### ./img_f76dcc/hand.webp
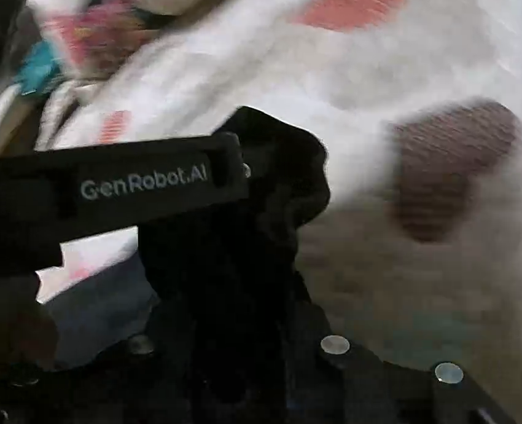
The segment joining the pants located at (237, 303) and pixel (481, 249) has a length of 108 millimetres.
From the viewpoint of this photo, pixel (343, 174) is 204 millimetres away.
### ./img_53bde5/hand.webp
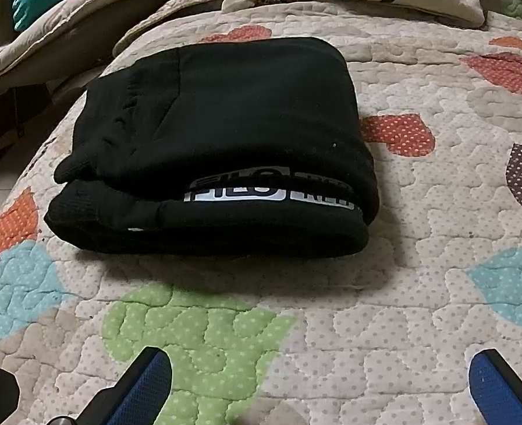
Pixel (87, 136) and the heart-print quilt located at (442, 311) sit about 220 millimetres from each other.
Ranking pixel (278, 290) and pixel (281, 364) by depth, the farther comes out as pixel (278, 290).
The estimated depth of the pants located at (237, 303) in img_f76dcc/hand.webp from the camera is 107 millimetres.
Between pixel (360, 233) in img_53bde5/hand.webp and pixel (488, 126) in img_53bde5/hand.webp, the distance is 181 millimetres.
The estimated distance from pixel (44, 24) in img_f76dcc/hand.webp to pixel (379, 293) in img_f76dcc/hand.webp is 518 millimetres.
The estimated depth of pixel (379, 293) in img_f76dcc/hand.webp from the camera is 165 millimetres.
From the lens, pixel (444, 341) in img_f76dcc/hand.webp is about 138 millimetres away.
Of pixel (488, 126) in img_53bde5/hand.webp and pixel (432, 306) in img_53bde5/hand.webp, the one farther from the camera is pixel (488, 126) in img_53bde5/hand.webp.
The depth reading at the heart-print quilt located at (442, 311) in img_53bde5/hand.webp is 149 millimetres.
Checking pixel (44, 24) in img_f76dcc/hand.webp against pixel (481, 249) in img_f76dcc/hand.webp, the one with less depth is pixel (481, 249) in img_f76dcc/hand.webp.
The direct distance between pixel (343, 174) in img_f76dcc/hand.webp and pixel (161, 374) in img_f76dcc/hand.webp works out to 156 millimetres.
